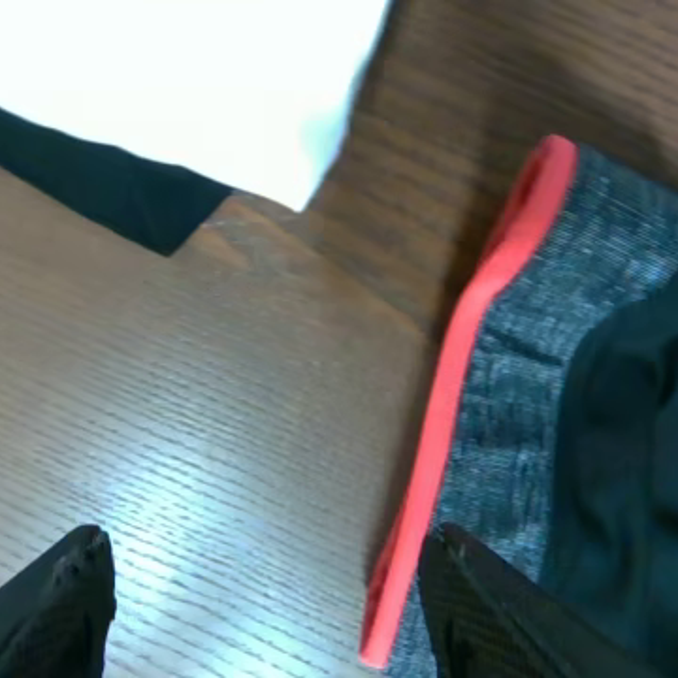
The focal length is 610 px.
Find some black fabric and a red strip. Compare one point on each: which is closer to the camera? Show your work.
Black fabric: pixel (147, 198), depth: about 22.9 cm
Red strip: pixel (547, 179), depth: about 17.8 cm
Depths: 17.8 < 22.9
Answer: red strip
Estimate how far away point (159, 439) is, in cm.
24.1
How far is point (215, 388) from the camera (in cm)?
23.9
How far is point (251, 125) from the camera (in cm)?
17.7
